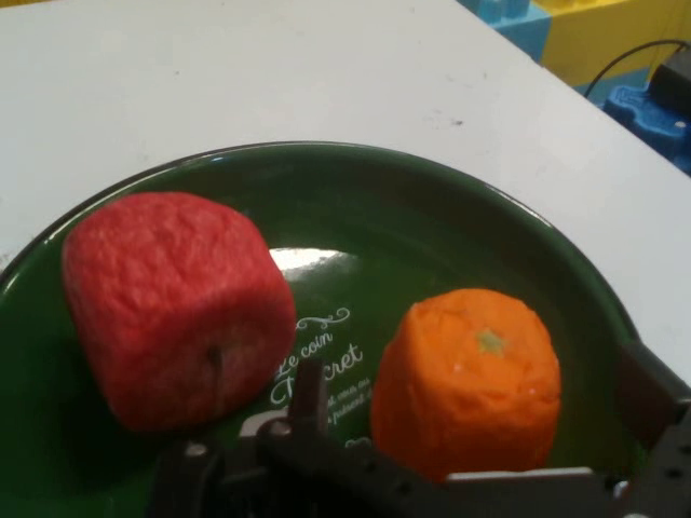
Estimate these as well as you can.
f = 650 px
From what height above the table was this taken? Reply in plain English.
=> It's 20.4 centimetres up.
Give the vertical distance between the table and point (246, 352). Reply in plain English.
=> Its height is 3.4 centimetres.
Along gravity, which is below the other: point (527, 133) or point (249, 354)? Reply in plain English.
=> It's point (527, 133).
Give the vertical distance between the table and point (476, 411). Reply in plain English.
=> Its height is 5.0 centimetres.
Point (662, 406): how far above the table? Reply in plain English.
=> Its height is 7.7 centimetres.
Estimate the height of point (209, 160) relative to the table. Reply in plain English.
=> It's 3.6 centimetres up.
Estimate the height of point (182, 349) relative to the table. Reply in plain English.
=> It's 5.0 centimetres up.
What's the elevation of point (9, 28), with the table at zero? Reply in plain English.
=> It's 0.0 centimetres up.
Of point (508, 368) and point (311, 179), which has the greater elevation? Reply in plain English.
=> It's point (508, 368).
